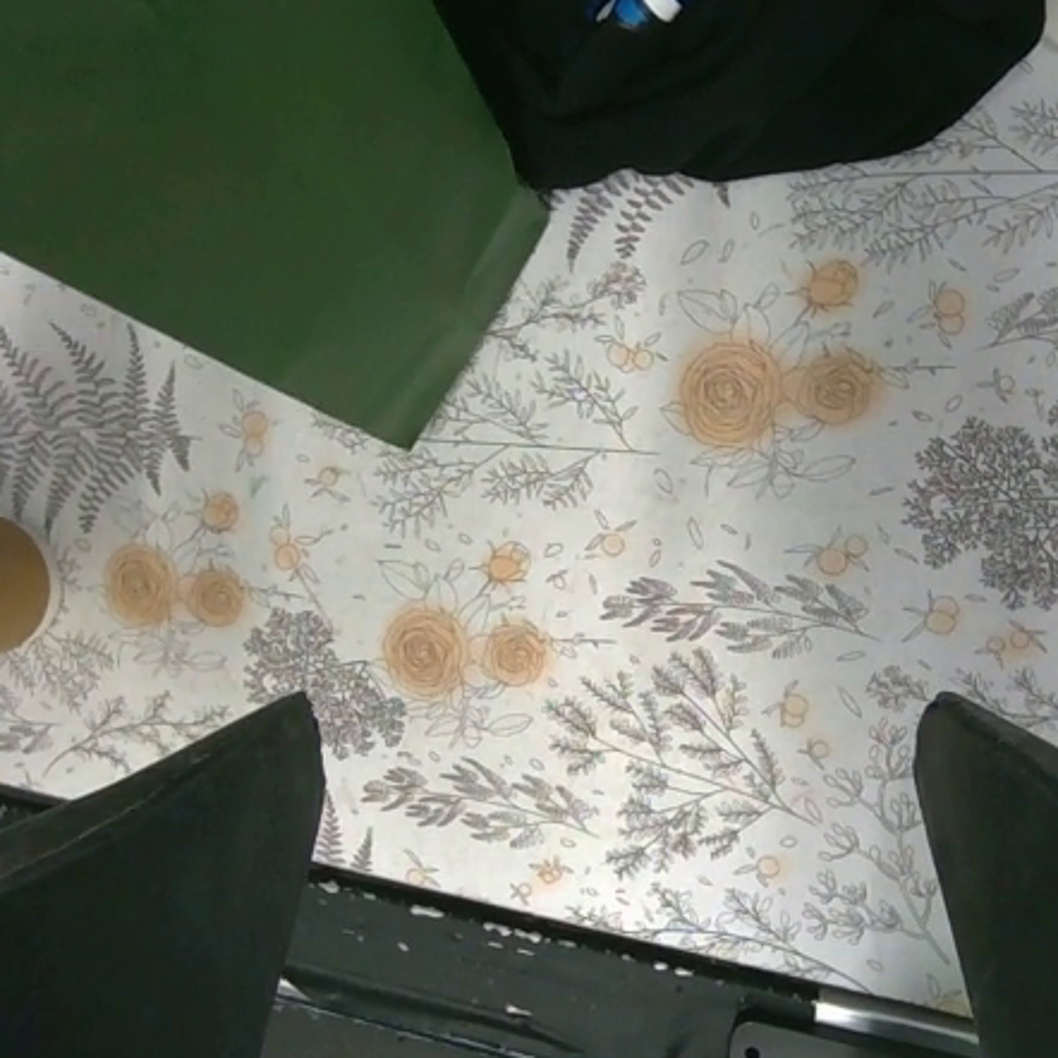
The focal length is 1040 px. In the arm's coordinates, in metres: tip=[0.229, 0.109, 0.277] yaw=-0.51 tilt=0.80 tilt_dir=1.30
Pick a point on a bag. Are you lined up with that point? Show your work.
Bag: at (228, 156)
Where the gripper would land if lowered straight down: (791, 564)
Error right in the picture: about -0.110 m
Error up in the picture: about 0.108 m
Picture right, in the arm's axes = (cos(yaw), sin(yaw)) = (cos(-0.51), sin(-0.51)) = (0.873, -0.488)
Picture up, in the arm's axes = (-sin(yaw), cos(yaw)) = (0.488, 0.873)
Move = error right * picture right + error up * picture up = -0.110 * (0.873, -0.488) + 0.108 * (0.488, 0.873) = (-0.043, 0.148) m
New position = tip + move = (0.229, 0.109) + (-0.043, 0.148) = (0.186, 0.257) m
Distance to move = sqrt((-0.043)^2 + 0.148^2) = 0.154 m
Lined up (within 0.02 m)? 0.154 >= 0.02, so no
